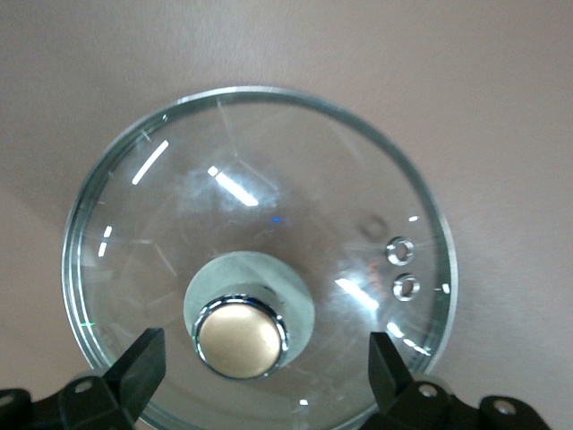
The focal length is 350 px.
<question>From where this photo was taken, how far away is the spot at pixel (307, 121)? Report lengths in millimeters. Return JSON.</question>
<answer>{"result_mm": 197}</answer>
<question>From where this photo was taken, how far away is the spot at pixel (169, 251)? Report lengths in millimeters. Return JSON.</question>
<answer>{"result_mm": 217}</answer>
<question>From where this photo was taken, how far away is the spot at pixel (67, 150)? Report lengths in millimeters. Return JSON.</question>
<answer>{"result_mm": 208}</answer>
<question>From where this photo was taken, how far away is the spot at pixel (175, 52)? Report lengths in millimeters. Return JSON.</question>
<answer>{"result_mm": 193}</answer>
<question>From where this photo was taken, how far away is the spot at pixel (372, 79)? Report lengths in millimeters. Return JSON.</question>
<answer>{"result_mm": 191}</answer>
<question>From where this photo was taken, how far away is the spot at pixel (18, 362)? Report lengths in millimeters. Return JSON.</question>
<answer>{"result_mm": 240}</answer>
